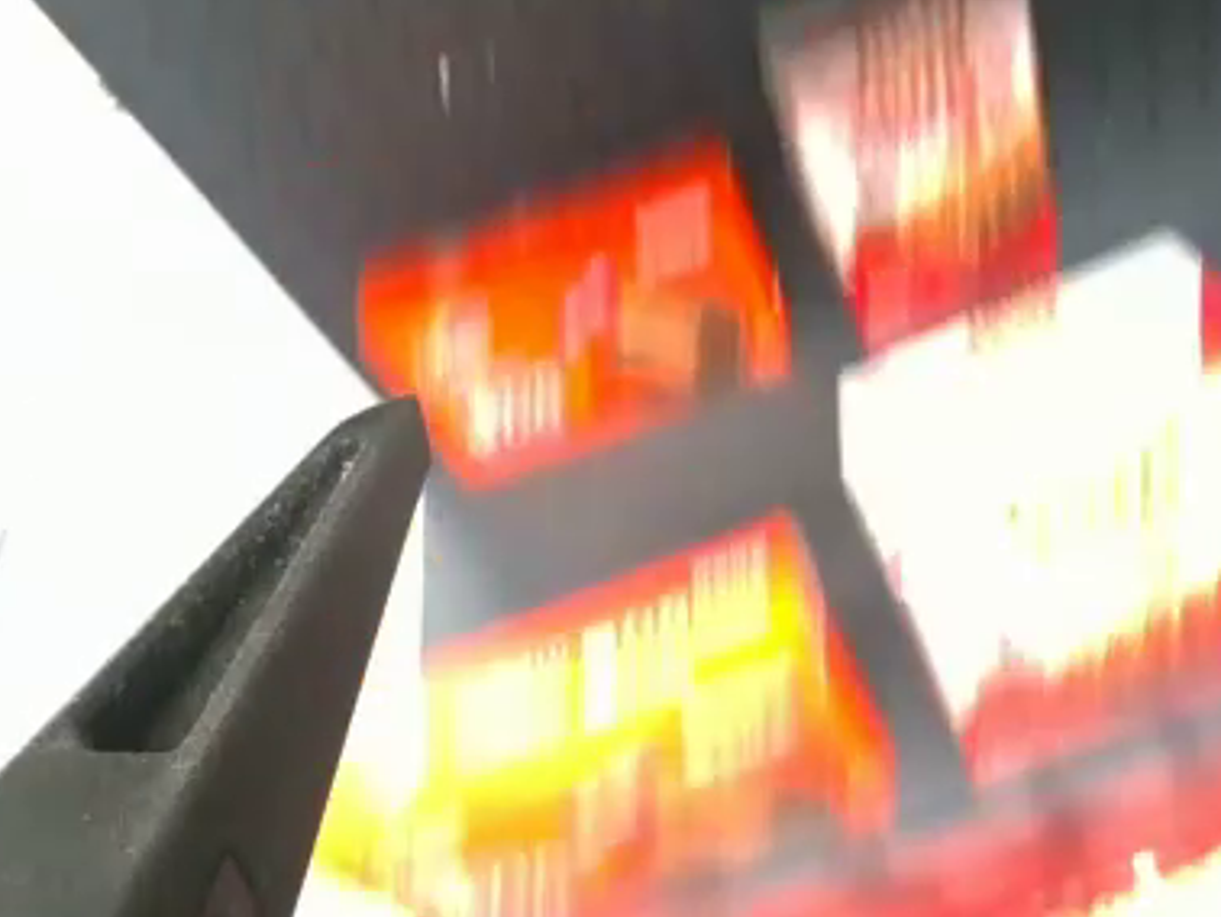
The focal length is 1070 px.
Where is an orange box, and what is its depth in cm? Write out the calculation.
Location: (583, 318)
Edge pixels: (528, 204), (616, 441)
Span in pixels = √((616 − 528)² + (441 − 204)²) = 253 px
Real span ≈ 11.7 cm
Depth = focal length × real span / span in pixels = 1070 × 11.7 / 253 = 49.5 cm
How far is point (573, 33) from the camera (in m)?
0.423
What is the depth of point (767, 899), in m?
0.347
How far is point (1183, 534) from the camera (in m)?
0.277
